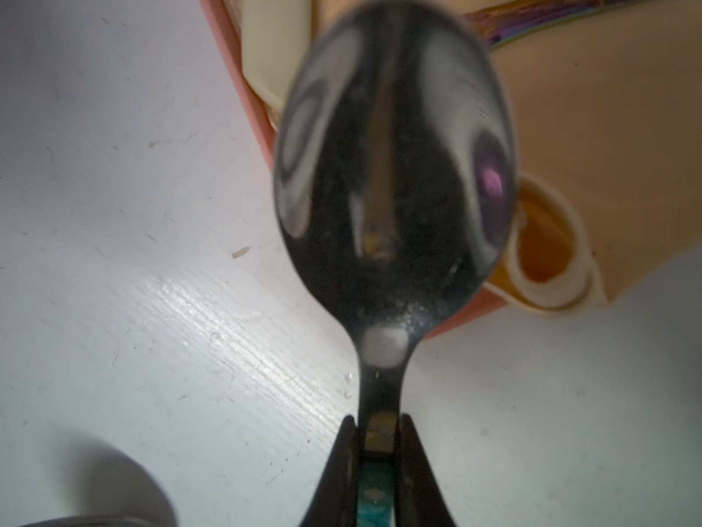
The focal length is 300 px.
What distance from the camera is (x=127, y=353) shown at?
0.422ft

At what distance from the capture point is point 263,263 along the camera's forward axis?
123 millimetres

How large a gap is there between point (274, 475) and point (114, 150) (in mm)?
143

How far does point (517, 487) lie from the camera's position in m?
0.14

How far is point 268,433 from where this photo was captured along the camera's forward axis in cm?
13.6

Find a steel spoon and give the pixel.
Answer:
(395, 183)

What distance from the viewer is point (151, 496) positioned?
140 millimetres

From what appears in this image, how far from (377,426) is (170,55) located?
0.14 metres

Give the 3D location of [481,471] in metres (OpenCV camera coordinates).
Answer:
(0.064, 0.094, 0.141)

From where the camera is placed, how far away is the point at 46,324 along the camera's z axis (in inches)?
4.98

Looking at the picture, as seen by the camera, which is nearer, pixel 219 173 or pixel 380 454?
pixel 380 454

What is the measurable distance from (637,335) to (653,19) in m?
0.12

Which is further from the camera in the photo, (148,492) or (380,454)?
(148,492)

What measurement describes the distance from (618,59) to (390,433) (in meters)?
0.15

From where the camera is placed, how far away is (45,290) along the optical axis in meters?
0.12

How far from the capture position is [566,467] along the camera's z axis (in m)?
0.14

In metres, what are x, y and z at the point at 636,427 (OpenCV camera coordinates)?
(0.142, 0.076, 0.138)
